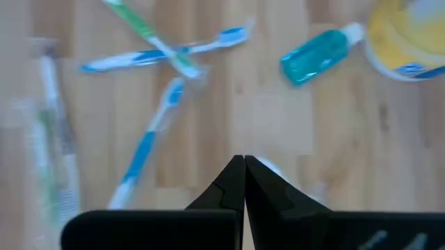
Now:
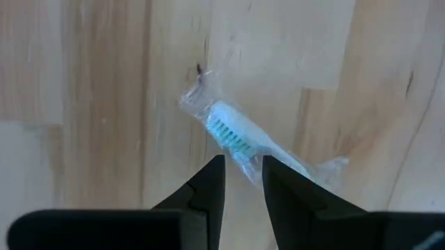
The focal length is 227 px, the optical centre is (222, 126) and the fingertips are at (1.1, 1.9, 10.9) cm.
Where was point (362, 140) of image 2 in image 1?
[337, 176]
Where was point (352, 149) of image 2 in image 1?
[332, 181]
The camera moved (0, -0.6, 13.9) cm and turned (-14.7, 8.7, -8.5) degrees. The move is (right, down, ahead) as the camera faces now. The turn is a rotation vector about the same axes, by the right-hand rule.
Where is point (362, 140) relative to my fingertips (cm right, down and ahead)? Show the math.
Same point in image 1: (337, 176)
Lens distortion: small
Without the rotation = (337, 176) rotated by (14.7, -8.7, 8.5) degrees = (290, 128)
Disparity in x = 290 - 362 = -72 px
Pixels from centre = 290 - 222 = 68 px
Depth = (focal length * move right - pixels from centre * move ahead) / disparity = (227 * 0 - 68 * 13.9) / (-72) = (0 - 945.2) / (-72) = -945.2 / (-72) = 13.1 cm
Right of the camera: about 8.2 cm
Down from the camera: about 0.9 cm
From the fingertips = (right, down, depth) - fingertips = (8.2, 0.9, 13.1) - (1.1, 1.9, 10.9) = (7.1, -1.0, 2.2) cm
Would closing now pinch that exact spot? no
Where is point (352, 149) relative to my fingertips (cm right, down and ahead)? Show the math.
Same point in image 1: (332, 181)
Lens distortion: small
Without the rotation = (332, 181) rotated by (14.7, -8.7, 8.5) degrees = (285, 132)
Disparity in x = 285 - 352 = -67 px
Pixels from centre = 285 - 222 = 63 px
Depth = (focal length * move right - pixels from centre * move ahead) / disparity = (227 * 0 - 63 * 13.9) / (-67) = (0 - 875.7) / (-67) = -875.7 / (-67) = 13.1 cm
Right of the camera = (x - centre x) * depth / focal length = (352 - 222) * 13.1 / 227 = 7.5 cm
Down from the camera = (y - centre y) * depth / focal length = (149 - 126) * 13.1 / 227 = 1.3 cm
From the fingertips = (right, down, depth) - fingertips = (7.5, 1.3, 13.1) - (1.1, 1.9, 10.9) = (6.4, -0.6, 2.2) cm
Would closing now pinch that exact spot? no
